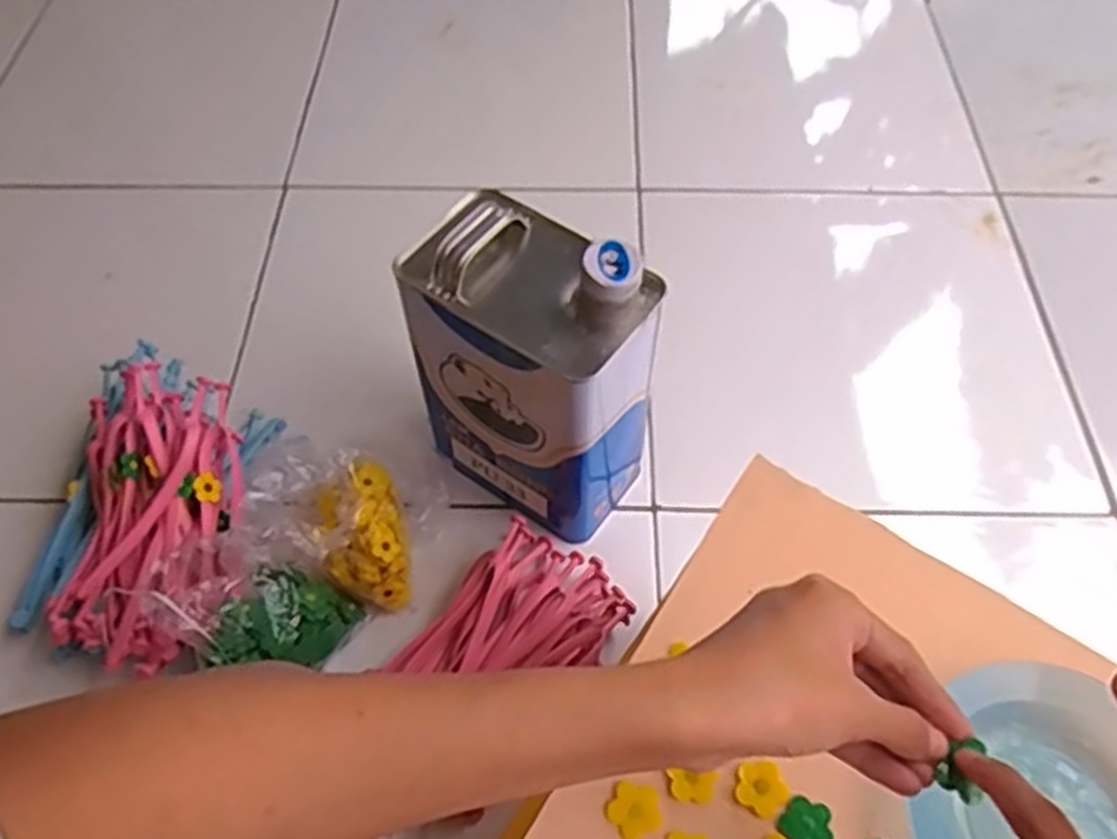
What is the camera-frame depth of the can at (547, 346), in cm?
65.8
